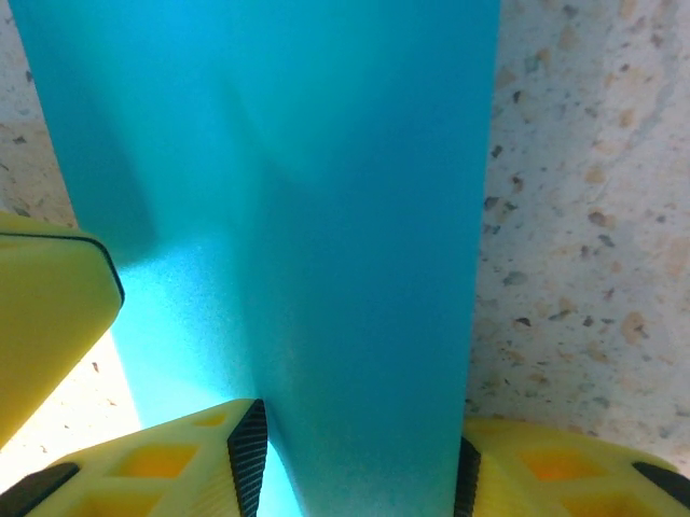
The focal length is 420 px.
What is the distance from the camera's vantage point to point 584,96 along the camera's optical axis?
5.6cm

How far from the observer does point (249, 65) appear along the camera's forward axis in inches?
2.60

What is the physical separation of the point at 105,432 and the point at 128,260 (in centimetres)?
6.4

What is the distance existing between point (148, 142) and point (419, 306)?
58 mm

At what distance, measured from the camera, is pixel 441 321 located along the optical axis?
7.2 centimetres

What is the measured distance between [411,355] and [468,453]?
0.019 m

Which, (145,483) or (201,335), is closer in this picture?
(145,483)

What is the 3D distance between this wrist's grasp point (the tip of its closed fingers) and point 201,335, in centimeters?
3.8

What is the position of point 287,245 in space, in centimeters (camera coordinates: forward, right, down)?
(7.7, -1.1, -0.3)

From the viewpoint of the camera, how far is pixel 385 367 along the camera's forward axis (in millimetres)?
80

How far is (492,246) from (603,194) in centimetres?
1.7

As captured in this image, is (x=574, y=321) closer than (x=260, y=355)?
Yes

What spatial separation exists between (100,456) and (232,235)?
0.042 m

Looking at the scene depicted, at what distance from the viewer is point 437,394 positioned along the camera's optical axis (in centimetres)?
7.7

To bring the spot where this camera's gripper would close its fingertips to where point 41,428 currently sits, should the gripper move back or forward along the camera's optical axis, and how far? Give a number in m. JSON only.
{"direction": "forward", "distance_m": 0.038}

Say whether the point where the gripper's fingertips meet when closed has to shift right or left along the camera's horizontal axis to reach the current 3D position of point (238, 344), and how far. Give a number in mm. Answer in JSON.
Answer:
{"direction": "left", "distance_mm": 25}

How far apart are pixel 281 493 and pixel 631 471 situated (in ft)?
0.259

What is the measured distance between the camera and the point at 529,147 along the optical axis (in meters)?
0.060

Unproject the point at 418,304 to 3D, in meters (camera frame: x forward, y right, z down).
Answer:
(0.073, 0.012, 0.007)

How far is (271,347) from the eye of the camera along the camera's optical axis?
89 millimetres

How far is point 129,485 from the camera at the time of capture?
0.190ft

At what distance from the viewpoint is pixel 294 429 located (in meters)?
0.096

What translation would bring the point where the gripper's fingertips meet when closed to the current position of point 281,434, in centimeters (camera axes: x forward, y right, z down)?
(0.5, -1.6, 0.6)

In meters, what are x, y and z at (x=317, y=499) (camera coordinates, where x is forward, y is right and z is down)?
(0.102, -0.007, 0.058)
